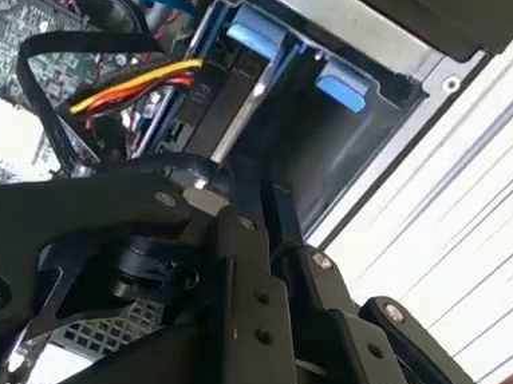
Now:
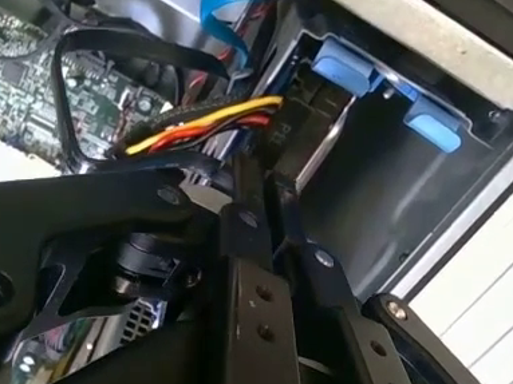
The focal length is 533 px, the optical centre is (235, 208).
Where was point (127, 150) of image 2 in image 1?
[71, 109]
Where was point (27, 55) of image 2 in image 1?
[9, 10]
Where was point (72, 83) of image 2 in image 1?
hidden
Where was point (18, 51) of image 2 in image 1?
[0, 6]
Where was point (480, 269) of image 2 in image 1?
[449, 222]
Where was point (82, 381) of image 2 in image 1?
on the gripper
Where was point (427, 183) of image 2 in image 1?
[357, 140]
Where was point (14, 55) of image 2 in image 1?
out of view
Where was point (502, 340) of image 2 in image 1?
[472, 291]
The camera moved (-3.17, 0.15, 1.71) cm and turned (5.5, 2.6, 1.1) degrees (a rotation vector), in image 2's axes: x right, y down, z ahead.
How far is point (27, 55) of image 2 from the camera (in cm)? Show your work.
In image 1: (9, 10)
Lens distortion: small
Without the rotation = (9, 10) rotated by (-5.5, -2.6, -1.1) degrees = (-16, 68)
Disparity in x = -16 - 27 = -43 px
Pixels from centre = -16 - 235 = -251 px
Depth = (focal length * move right - pixels from centre * move ahead) / disparity = (533 * (-3.17) - (-251) * 1.71) / (-43) = (-1689.61 - (-429.21)) / (-43) = -1260.4 / (-43) = 29.3 cm
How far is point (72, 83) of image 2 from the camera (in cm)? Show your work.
In image 1: hidden, so can't triangulate
Depth by eye ≈ 29.2 cm
